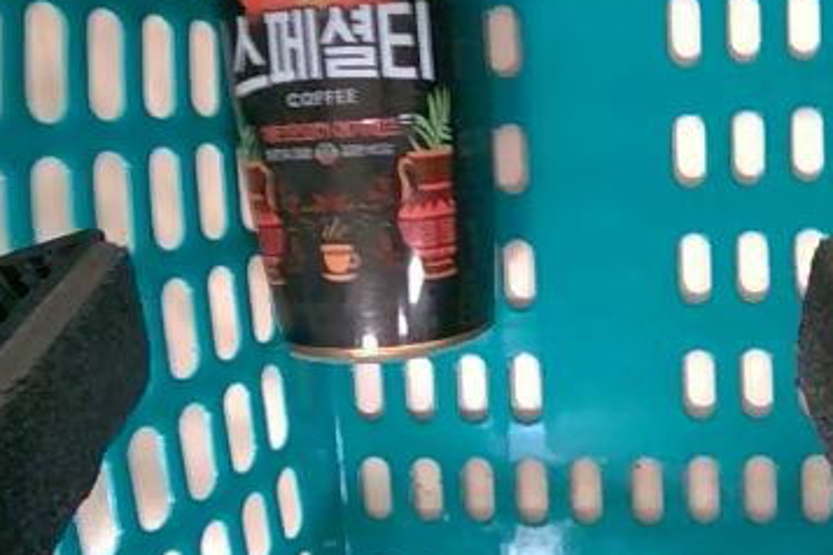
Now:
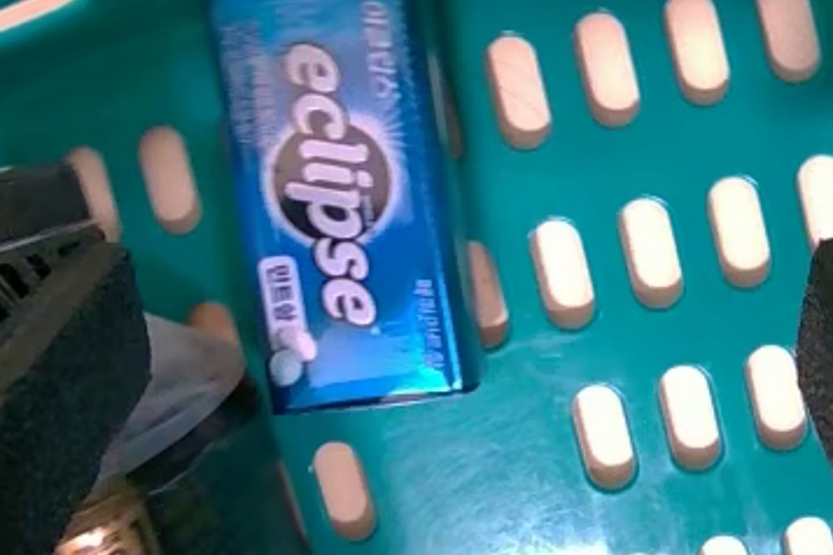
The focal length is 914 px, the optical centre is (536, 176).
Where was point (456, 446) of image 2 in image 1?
[585, 19]
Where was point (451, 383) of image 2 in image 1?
out of view
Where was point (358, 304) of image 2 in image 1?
out of view
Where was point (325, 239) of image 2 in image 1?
out of view
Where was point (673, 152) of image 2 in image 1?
out of view
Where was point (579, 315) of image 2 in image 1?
out of view
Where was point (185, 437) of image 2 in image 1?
out of view
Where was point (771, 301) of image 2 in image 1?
out of view
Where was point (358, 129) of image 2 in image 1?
out of view
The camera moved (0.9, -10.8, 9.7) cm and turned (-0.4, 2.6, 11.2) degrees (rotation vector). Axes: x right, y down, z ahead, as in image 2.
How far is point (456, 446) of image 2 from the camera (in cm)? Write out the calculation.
In image 1: (585, 19)
Lens distortion: small
Corrected for the turn = (585, 19) rotated by (0.4, -2.6, -11.2) degrees = (512, 10)
Disparity in y = 10 − 446 = -436 px
Pixels from centre = 10 − 176 = -166 px
Depth = (focal length × move down − pixels from centre × move ahead) / disparity = (914 × (-10.8) − (-166) × 9.7) / (-436) = (-9871.2 − (-1610.2)) / (-436) = -8261 / (-436) = 18.9 cm
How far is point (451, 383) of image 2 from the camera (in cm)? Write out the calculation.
In image 1: out of view, so can't triangulate
Estimated depth ≈ 16.5 cm
